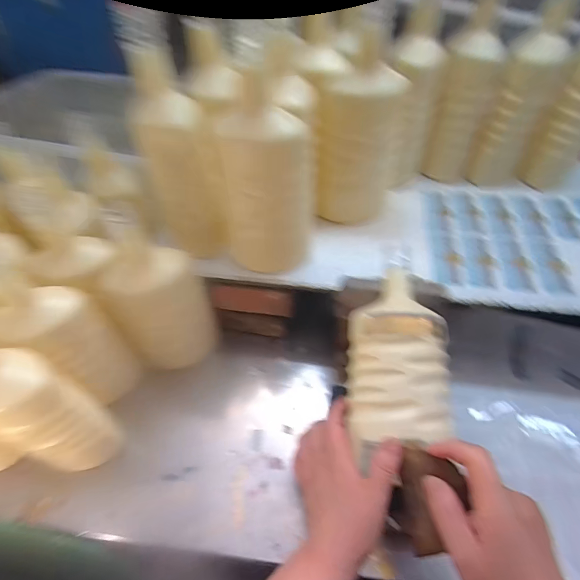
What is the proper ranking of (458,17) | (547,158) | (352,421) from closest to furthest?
(352,421) < (458,17) < (547,158)

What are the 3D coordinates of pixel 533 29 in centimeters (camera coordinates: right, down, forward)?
(30.3, -32.2, 47.2)

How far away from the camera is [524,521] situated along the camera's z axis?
0.245 metres

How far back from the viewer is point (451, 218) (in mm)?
524

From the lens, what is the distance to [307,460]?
13.85 inches

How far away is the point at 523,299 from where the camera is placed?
1.400ft

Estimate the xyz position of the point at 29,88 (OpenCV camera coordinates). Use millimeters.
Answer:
(-561, -429, 825)

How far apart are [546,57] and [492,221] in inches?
7.83

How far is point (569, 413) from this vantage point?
472 millimetres

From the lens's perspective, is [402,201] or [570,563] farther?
[402,201]

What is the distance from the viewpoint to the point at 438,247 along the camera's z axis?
492 mm

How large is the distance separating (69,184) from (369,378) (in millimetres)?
471

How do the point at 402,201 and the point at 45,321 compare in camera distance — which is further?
the point at 402,201

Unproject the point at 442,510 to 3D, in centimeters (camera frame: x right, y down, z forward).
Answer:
(11.9, 17.3, 26.7)

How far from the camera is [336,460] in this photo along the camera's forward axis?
0.326 meters

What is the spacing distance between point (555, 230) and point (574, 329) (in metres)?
0.139

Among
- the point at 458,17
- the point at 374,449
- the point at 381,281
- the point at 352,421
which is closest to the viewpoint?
the point at 374,449

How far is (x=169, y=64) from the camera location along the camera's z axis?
375 millimetres

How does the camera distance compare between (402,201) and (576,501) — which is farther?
(402,201)

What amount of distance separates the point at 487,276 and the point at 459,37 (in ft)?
0.984

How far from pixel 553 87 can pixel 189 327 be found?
570 mm

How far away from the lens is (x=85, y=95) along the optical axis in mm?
871

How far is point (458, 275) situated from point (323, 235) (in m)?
0.188
